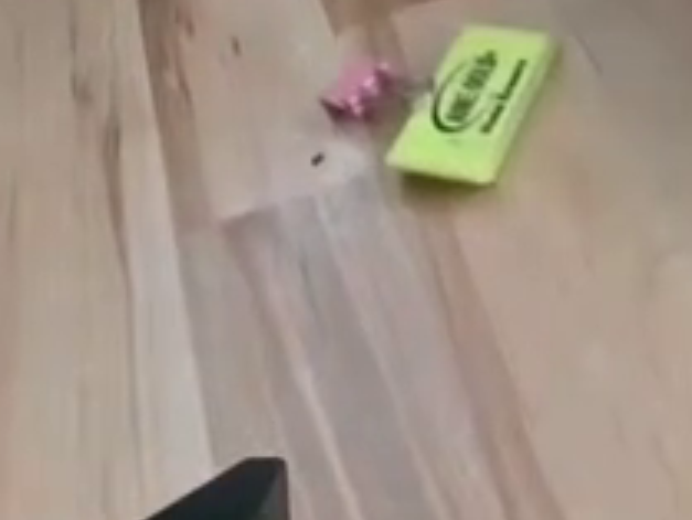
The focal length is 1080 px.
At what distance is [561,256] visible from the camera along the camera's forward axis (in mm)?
198

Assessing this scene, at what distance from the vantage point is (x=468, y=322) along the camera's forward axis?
7.62 inches

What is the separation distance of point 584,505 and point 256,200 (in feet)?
0.320

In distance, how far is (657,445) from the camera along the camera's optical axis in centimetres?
16.9

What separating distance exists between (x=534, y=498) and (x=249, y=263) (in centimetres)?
7.8

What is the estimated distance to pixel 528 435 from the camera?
0.176 m

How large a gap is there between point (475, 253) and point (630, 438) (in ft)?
0.163

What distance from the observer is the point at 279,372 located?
0.646 feet

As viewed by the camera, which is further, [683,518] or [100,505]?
[100,505]

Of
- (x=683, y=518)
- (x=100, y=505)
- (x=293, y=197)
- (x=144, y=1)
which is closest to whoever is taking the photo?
(x=683, y=518)

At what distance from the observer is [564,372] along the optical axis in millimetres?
182

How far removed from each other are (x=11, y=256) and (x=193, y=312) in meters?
0.048

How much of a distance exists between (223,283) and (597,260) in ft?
0.238

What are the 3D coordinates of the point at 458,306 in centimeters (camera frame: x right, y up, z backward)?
(2.1, -0.9, -19.7)

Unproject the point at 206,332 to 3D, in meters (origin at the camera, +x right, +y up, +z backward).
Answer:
(-0.026, -0.014, -0.207)

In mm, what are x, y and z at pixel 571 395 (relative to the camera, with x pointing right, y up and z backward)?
(38, -23, -179)

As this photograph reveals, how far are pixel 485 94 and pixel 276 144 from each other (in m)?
0.047

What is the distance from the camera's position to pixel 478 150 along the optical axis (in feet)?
0.695

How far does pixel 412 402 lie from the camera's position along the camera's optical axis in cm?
18.6

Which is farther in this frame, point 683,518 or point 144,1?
point 144,1

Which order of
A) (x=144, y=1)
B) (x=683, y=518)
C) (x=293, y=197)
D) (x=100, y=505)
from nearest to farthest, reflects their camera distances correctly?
(x=683, y=518) → (x=100, y=505) → (x=293, y=197) → (x=144, y=1)

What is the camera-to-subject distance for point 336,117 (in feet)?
0.782

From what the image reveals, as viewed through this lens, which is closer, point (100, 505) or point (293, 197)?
point (100, 505)
